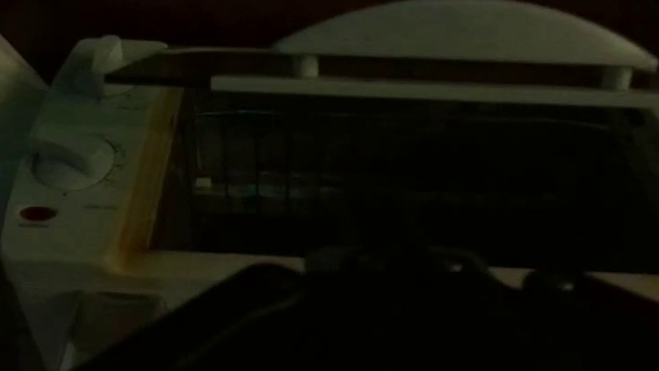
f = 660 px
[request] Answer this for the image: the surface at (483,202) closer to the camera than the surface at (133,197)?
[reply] nope
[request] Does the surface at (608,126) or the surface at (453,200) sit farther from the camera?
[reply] the surface at (453,200)
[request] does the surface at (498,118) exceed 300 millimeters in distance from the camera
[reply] yep
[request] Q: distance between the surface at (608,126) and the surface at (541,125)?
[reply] roughly 39 millimeters
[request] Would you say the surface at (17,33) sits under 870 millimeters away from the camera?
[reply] yep
